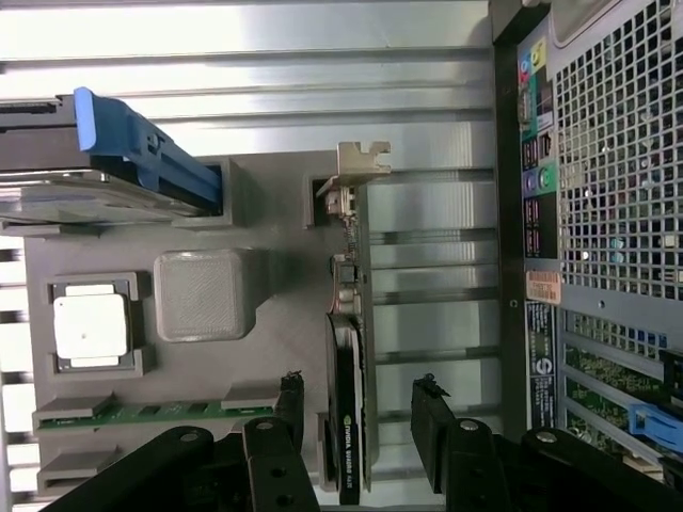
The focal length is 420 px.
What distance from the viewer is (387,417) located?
282 mm

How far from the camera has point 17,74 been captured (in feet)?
0.883

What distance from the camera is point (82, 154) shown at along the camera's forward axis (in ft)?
0.382

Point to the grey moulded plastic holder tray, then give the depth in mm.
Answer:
[283,288], 270 mm

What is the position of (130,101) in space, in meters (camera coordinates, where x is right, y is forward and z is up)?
(-0.136, 0.271, 0.104)

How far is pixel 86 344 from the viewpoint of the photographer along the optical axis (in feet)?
0.816

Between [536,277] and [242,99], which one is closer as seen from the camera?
[536,277]

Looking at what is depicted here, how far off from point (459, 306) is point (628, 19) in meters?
0.174

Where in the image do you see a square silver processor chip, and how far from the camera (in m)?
(91,325), 0.249 m

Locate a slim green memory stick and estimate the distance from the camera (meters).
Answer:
(160, 411), 0.254 meters

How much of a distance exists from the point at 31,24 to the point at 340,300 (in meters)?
0.271

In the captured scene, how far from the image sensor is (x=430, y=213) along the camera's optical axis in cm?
27.8

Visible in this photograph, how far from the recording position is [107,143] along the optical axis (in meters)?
0.111

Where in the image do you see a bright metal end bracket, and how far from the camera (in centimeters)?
[363,160], 14.8 centimeters

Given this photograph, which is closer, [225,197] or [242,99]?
[225,197]

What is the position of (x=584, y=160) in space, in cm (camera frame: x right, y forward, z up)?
(11.7, 19.9, 4.8)

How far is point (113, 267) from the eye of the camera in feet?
0.859

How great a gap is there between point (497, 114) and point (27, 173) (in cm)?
24.3

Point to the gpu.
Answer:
[349, 437]

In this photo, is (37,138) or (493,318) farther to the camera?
(493,318)

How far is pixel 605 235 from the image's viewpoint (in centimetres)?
18.6

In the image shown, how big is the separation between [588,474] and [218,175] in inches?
8.18
